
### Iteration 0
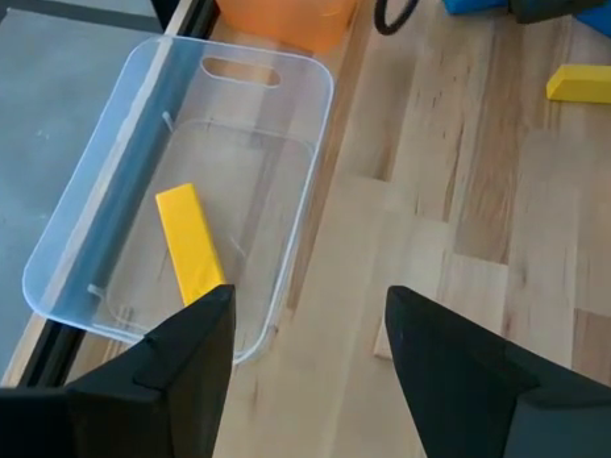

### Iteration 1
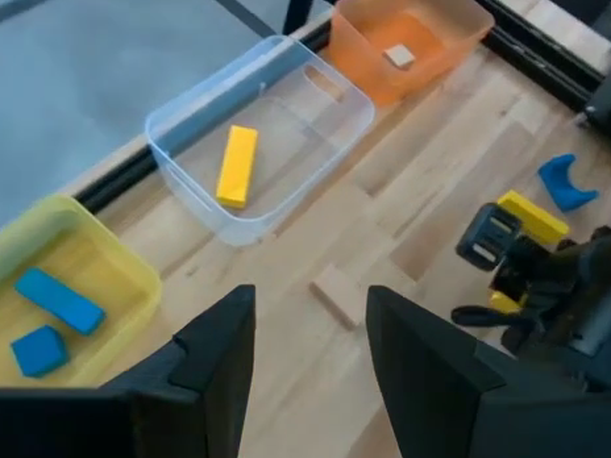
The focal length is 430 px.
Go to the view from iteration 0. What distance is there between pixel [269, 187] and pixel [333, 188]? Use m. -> It comes to 0.049 m.
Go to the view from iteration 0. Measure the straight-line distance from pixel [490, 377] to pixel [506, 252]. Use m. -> The distance is about 0.265 m.
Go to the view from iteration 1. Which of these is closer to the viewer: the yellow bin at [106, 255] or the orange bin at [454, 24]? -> It's the yellow bin.
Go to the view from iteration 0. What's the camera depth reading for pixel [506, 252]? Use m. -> Estimated at 0.307 m.
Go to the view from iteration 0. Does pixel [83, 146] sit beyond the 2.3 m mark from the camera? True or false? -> False
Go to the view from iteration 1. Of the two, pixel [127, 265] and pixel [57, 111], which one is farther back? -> Pixel [57, 111] is farther.
